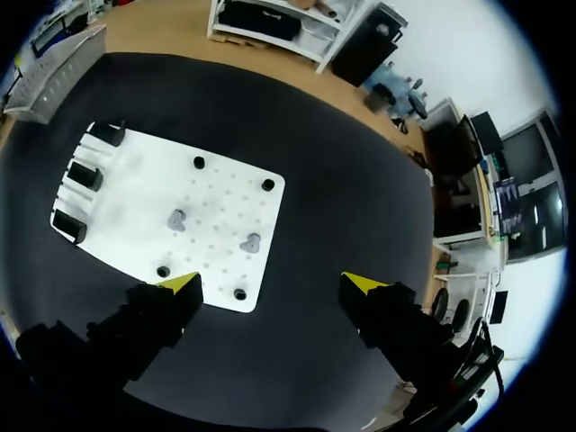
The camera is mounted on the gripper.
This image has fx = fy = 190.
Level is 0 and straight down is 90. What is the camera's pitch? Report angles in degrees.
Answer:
66 deg
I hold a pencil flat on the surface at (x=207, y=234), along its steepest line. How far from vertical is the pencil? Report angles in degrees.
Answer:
90 deg
